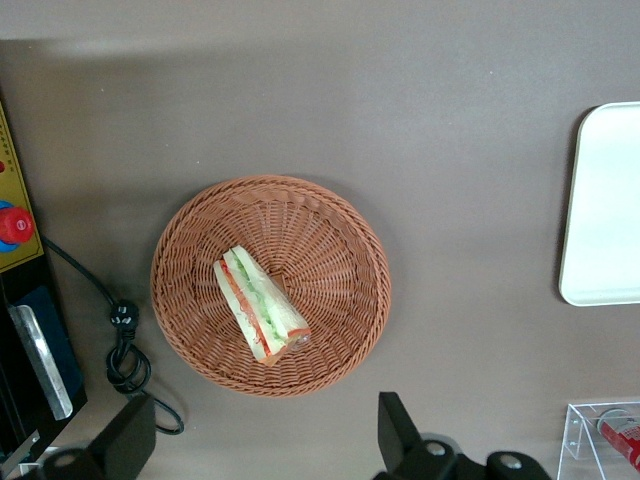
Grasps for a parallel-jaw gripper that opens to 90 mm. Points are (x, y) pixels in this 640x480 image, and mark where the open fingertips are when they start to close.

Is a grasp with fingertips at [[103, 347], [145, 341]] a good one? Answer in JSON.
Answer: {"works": false, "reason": "blocked"}

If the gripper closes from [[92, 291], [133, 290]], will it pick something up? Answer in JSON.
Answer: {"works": false, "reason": "slips"}

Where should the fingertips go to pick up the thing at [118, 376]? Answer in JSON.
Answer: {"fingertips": [[112, 337], [145, 336]]}

